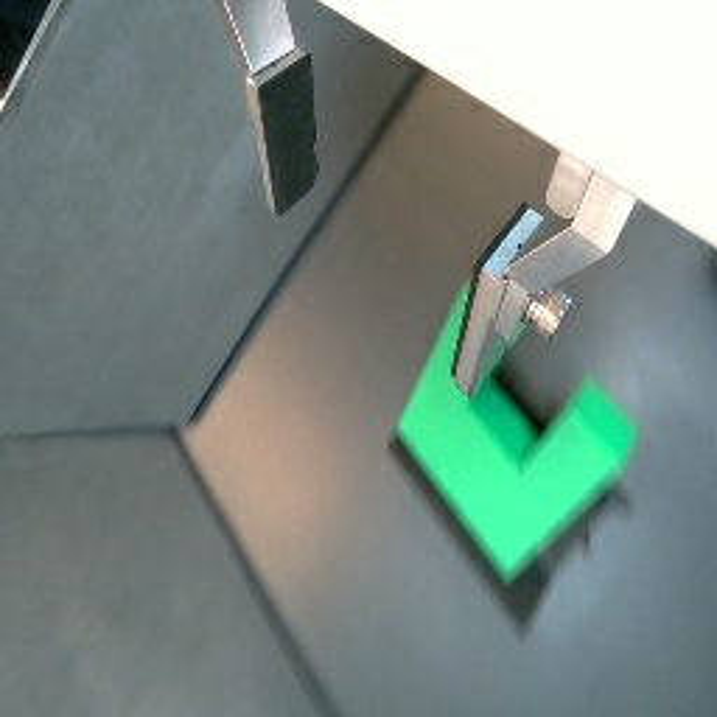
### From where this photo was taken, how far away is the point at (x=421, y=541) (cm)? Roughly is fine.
32 centimeters

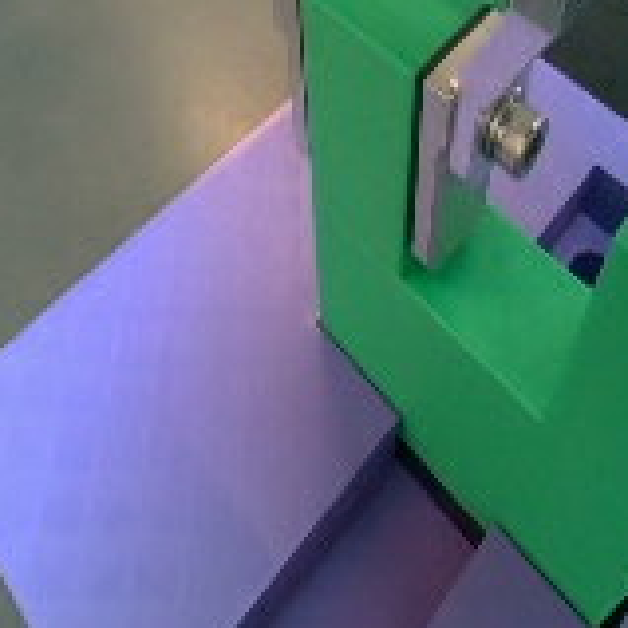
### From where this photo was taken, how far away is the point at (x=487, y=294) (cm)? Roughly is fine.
14 centimeters

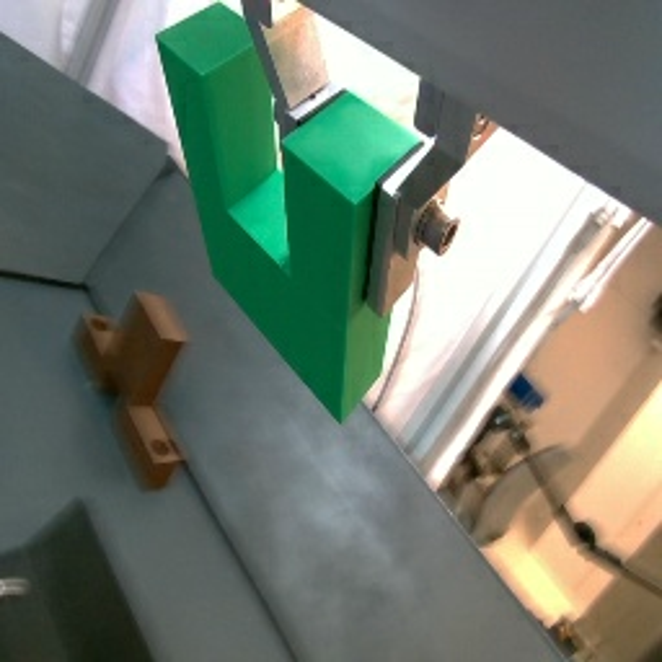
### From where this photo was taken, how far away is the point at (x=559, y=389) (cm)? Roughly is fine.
372 centimeters

